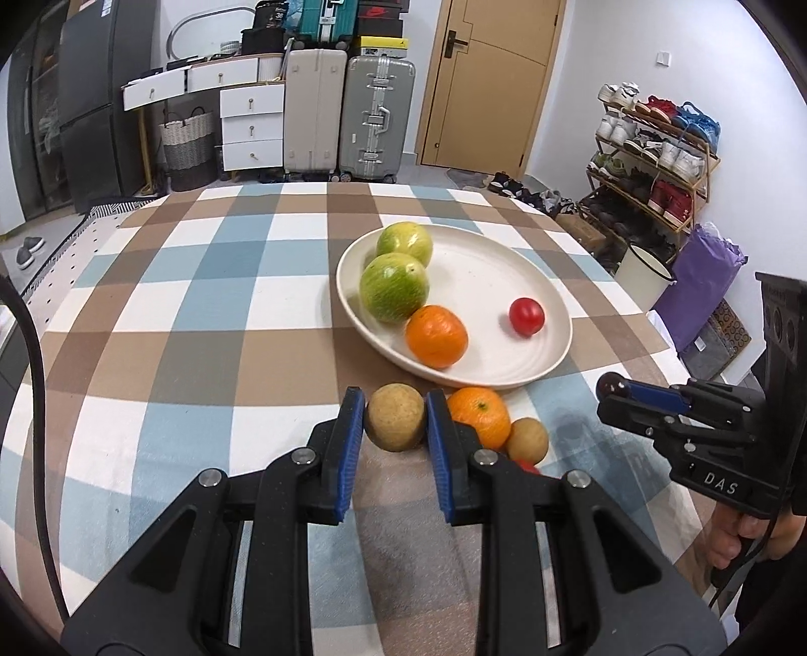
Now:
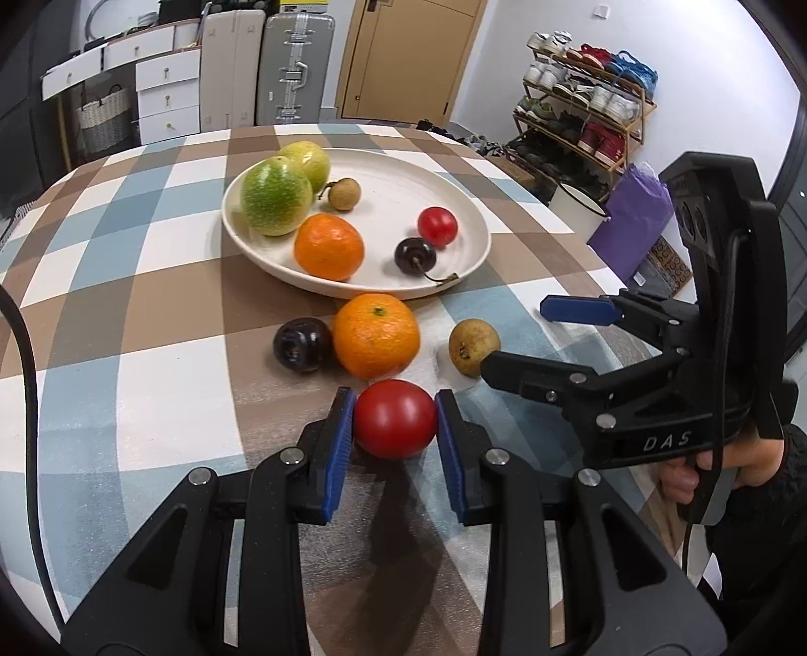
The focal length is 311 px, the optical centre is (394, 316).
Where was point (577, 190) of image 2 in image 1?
[646, 252]
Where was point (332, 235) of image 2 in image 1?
[444, 330]
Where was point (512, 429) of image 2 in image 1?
hidden
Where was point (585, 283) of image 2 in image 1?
[649, 368]
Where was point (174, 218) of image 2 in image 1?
[280, 276]
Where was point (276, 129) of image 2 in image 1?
[371, 188]
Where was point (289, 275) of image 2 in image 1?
[406, 363]
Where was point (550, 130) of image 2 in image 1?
[621, 188]
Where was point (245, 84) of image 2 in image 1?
[328, 124]
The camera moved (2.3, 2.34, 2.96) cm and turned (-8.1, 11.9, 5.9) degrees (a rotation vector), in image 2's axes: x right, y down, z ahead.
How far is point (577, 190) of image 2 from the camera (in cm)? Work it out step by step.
Same point in image 1: (646, 252)
Lens distortion: too large to triangulate
Depth ≈ 107.8 cm
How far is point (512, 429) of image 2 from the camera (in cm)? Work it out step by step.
Same point in image 1: hidden, so can't triangulate
Depth ≈ 14.7 cm
